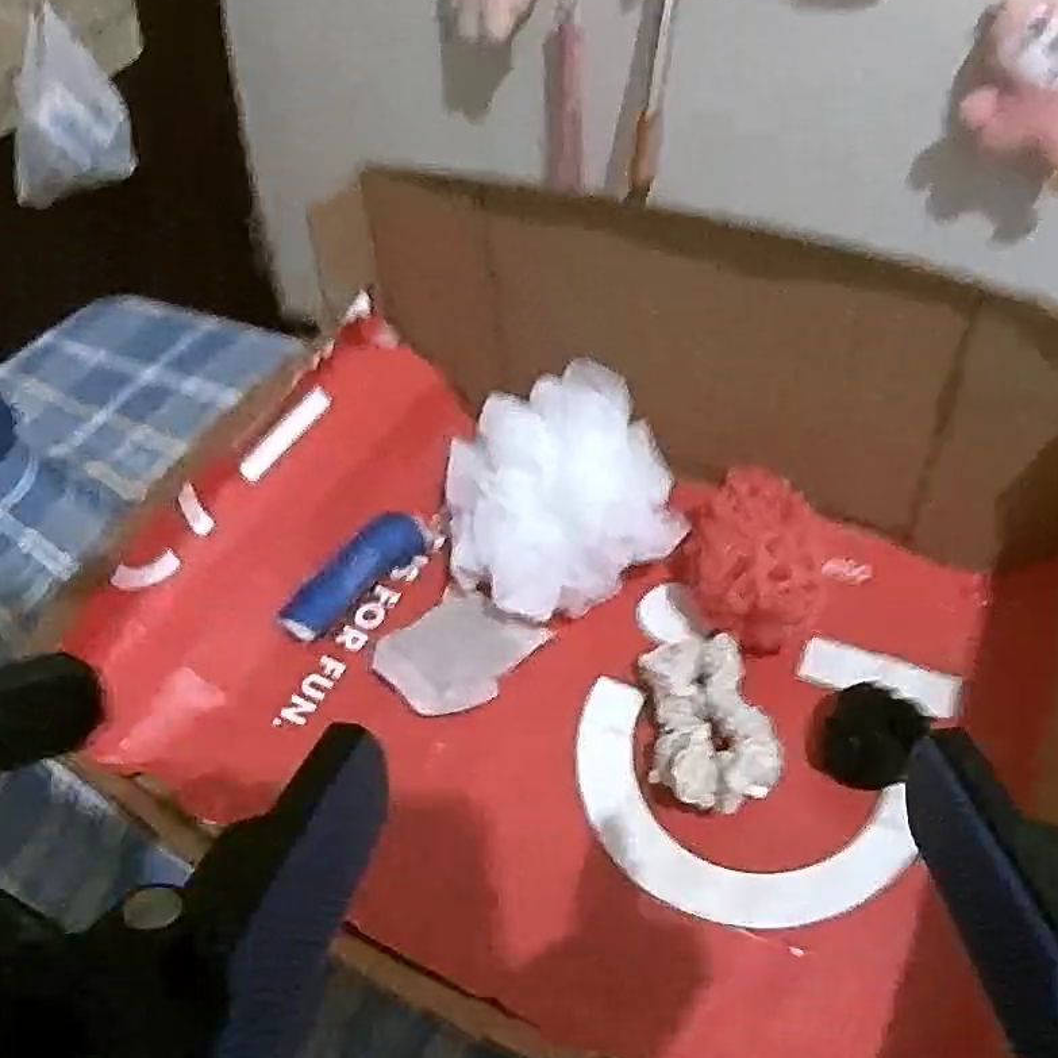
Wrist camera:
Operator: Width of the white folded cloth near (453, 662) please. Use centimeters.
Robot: 5.0 centimeters
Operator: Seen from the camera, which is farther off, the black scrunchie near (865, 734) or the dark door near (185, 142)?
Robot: The dark door
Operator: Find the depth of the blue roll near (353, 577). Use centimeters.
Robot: 34.2 centimeters
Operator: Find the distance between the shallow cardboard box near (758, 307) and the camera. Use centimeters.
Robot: 32.8 centimeters
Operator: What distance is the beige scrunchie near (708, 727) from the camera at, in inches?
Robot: 11.6 inches
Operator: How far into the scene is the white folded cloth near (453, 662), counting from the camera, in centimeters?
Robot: 31.2 centimeters
